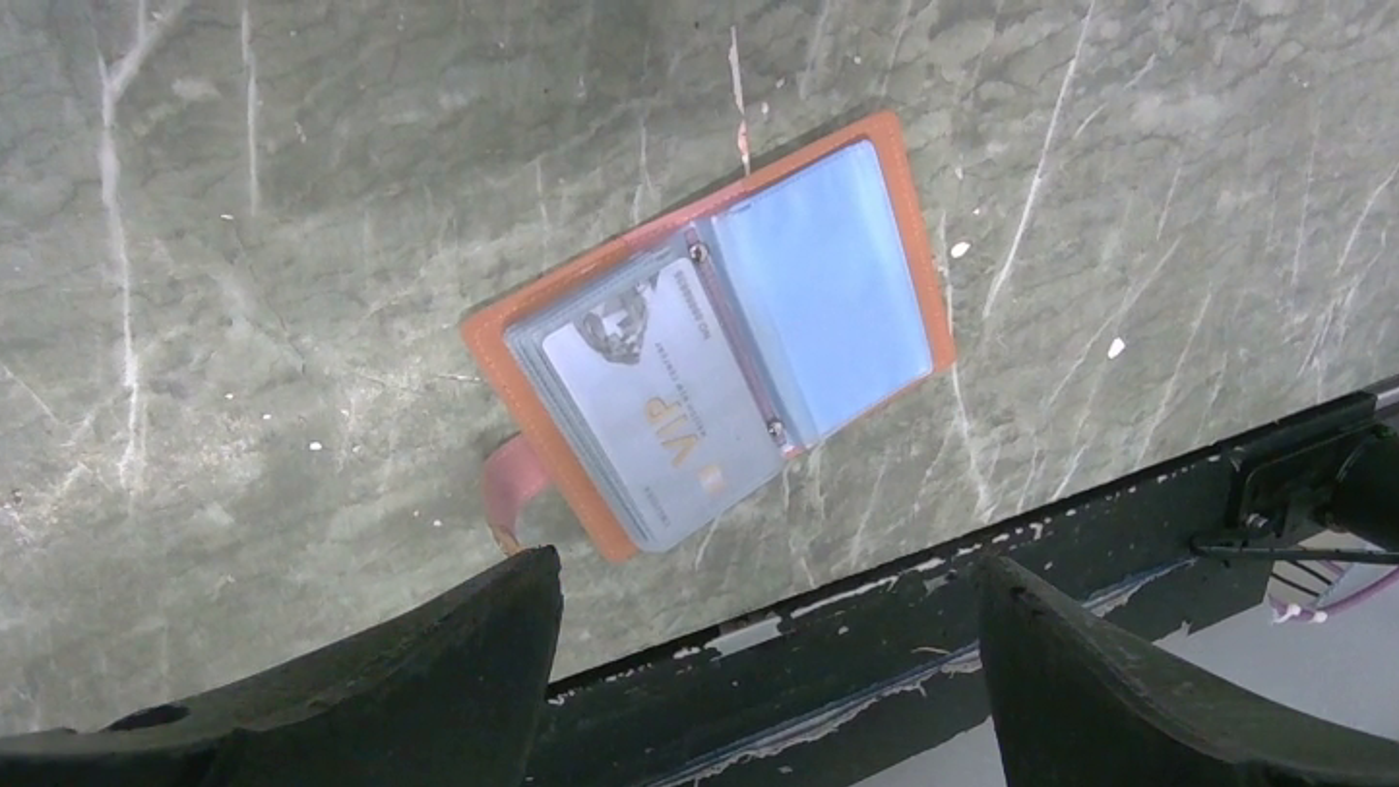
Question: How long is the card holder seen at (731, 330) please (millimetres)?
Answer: 164 mm.

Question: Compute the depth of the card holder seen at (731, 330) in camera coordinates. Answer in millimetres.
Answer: 285 mm.

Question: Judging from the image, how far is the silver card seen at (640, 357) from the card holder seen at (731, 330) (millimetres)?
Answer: 34 mm.

